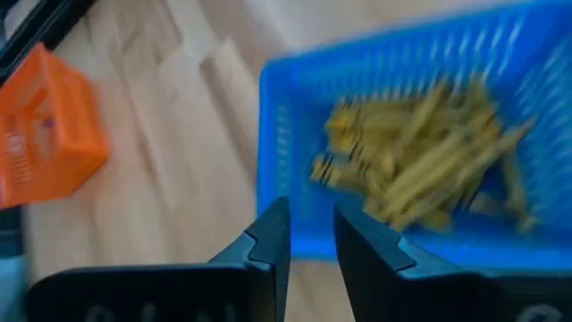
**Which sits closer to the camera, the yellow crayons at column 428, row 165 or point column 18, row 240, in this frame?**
the yellow crayons at column 428, row 165

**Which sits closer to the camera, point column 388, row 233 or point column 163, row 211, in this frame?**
point column 388, row 233

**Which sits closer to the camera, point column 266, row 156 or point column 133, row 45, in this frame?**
point column 266, row 156

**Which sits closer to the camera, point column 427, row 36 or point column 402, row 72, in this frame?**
point column 427, row 36

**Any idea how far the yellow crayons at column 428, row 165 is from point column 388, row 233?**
about 9.9 cm

